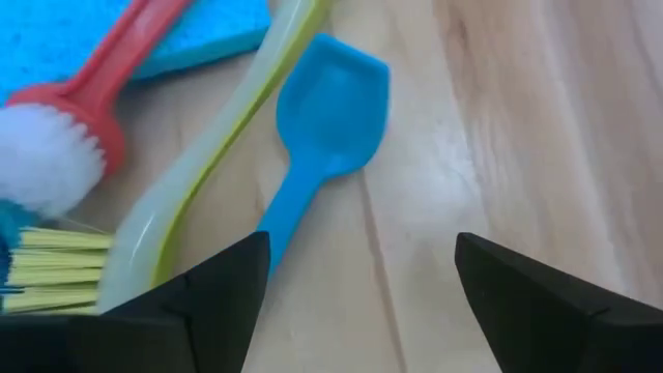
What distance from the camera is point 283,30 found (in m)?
0.127

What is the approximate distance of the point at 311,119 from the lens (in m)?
0.128

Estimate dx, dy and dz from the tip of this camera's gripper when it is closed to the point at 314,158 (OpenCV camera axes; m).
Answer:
(-0.017, -0.031, 0.019)

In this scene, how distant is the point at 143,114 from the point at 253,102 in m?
0.053

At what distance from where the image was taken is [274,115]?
142 mm

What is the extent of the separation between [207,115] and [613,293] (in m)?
0.140

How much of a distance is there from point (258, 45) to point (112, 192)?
3.40 inches

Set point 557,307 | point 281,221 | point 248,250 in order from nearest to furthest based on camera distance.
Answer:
point 557,307
point 248,250
point 281,221

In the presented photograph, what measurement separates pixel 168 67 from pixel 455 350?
0.531ft

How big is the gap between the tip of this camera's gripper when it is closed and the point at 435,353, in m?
0.064

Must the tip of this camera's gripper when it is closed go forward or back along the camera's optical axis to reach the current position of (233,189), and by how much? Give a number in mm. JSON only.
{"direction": "forward", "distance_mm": 31}

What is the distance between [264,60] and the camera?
12.7 centimetres

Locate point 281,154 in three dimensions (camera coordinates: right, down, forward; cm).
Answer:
(-2.1, -1.5, 14.0)

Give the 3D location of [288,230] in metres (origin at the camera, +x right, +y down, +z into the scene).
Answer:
(-0.016, 0.015, 0.125)

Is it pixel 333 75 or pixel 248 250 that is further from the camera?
pixel 333 75

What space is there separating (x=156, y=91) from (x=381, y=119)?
97 millimetres

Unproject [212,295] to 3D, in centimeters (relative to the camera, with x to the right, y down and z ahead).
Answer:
(-2.4, 2.1, 6.7)

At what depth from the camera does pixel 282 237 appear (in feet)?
0.407

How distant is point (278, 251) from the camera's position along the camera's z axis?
0.124 metres

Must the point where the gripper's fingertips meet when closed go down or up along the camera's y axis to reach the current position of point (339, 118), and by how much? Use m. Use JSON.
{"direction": "up", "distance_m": 0.046}

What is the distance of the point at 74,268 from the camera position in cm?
11.9

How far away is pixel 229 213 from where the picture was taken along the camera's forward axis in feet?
0.458

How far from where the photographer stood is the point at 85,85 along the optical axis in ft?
0.391

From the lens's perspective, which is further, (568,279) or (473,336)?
(473,336)

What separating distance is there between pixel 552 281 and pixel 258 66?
0.377 feet

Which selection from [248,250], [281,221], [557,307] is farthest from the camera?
[281,221]

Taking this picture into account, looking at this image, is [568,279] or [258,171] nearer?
[568,279]
